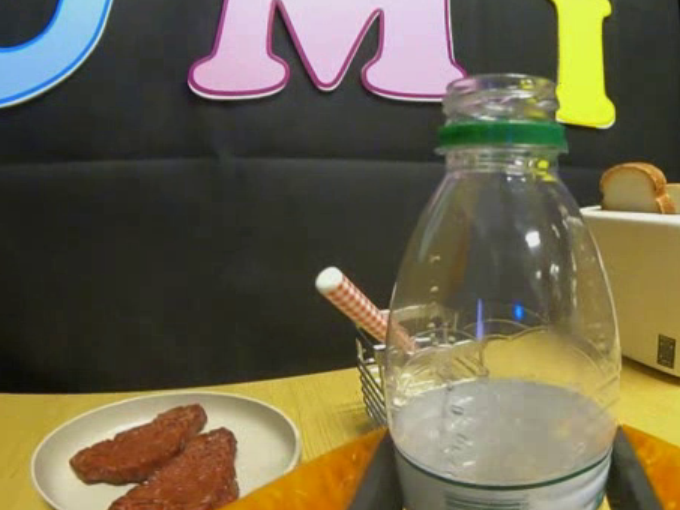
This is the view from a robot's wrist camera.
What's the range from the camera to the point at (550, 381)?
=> Approximately 97 mm.
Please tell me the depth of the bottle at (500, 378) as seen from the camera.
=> Approximately 99 mm.
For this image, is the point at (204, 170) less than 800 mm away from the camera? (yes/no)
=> Yes.
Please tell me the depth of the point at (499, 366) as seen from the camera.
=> Approximately 99 mm.
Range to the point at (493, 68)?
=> Approximately 588 mm.
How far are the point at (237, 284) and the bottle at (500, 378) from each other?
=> Approximately 431 mm.
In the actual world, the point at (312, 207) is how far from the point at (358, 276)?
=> Approximately 99 mm.
